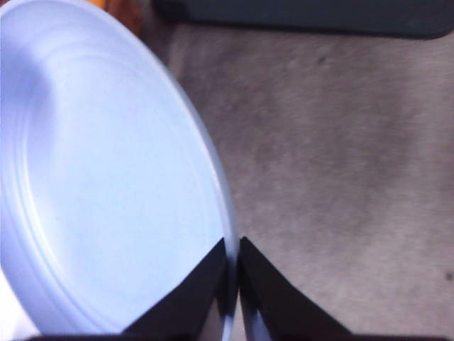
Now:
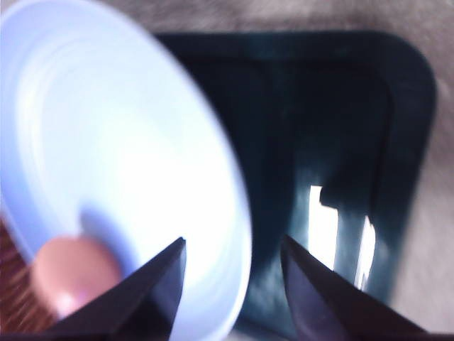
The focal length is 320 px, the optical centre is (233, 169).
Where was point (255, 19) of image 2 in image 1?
out of view
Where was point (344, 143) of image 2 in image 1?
out of view
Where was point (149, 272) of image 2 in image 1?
on the gripper
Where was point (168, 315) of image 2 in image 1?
on the gripper
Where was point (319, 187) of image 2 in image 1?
out of view
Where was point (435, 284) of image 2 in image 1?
out of view
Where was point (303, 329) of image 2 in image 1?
on the gripper
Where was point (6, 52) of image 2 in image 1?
out of view
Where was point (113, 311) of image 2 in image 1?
on the gripper
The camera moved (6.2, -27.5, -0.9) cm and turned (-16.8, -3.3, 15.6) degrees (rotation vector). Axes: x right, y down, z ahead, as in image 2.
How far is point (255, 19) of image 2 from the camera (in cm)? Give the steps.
Match in image 1: out of view, so can't triangulate
Depth ≈ 12.7 cm
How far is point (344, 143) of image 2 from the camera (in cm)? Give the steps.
Match in image 1: out of view, so can't triangulate
Depth ≈ 12.4 cm
